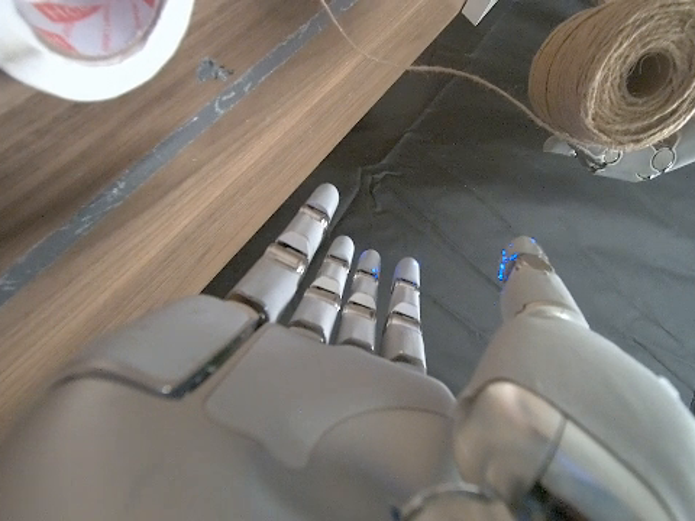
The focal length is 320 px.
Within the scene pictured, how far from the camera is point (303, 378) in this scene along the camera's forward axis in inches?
2.62

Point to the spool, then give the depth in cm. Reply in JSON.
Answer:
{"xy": [629, 65], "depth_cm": 15.3}

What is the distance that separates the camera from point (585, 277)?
0.568 m

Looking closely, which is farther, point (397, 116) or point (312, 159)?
point (397, 116)

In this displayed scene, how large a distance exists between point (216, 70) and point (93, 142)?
0.076 meters

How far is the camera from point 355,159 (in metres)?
0.549

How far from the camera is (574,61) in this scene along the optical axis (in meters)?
0.171

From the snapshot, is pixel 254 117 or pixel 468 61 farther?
pixel 468 61

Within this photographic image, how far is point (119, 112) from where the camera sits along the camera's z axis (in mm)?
168

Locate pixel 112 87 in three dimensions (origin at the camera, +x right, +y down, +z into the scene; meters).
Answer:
(-0.079, -0.054, 0.120)

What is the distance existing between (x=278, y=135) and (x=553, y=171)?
56.4 centimetres

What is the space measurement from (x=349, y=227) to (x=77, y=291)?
33.7 cm

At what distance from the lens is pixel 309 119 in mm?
376

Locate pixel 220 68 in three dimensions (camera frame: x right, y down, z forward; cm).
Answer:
(-7.4, -10.5, 20.4)

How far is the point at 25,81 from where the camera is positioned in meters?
0.099

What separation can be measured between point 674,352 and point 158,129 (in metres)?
0.880

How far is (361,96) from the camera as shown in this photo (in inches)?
19.21

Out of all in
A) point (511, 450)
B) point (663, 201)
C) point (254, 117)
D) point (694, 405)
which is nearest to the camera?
point (511, 450)

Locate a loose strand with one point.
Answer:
[452,73]
